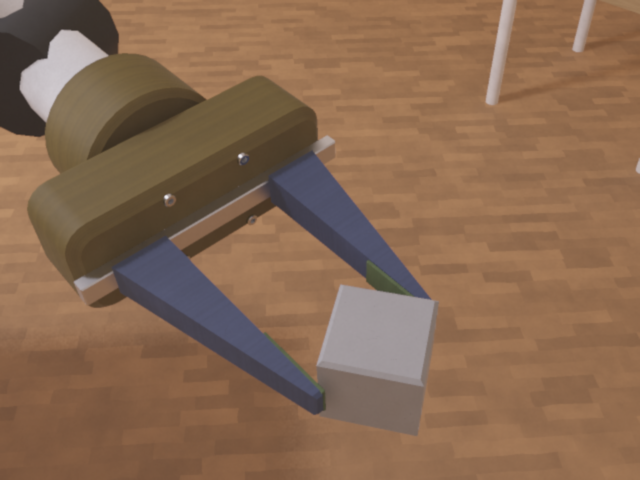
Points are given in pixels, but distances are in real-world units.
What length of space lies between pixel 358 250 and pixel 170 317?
2.80 inches

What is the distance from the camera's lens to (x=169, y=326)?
3.974 feet

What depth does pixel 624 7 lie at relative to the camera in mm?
2143

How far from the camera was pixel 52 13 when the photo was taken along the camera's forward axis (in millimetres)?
356

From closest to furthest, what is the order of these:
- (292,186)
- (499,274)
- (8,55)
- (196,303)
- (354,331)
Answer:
(354,331)
(196,303)
(292,186)
(8,55)
(499,274)

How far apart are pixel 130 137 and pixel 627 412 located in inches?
39.21

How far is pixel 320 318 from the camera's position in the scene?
122.7 centimetres

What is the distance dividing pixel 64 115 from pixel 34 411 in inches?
35.12

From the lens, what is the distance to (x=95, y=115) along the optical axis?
294mm

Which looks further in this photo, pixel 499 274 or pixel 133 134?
pixel 499 274

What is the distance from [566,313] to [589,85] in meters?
0.795

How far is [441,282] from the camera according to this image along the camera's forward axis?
129.4 cm

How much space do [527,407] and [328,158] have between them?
880 millimetres

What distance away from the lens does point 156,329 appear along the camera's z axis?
1206mm

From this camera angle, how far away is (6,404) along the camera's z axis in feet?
3.588

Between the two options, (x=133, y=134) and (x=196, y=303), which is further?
(x=133, y=134)

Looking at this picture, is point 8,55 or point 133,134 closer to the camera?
point 133,134

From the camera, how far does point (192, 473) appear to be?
1011 mm

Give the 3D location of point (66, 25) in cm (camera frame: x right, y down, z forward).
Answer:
(-12.1, -10.2, 35.7)

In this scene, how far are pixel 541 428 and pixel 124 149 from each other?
3.038 ft

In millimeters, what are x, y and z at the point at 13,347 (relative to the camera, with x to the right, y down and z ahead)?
(-482, 169, 1175)

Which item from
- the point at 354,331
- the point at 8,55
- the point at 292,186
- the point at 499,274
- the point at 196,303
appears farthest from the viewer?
the point at 499,274

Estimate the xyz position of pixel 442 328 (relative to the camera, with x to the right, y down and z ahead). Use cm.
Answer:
(19.9, 14.4, 121.3)
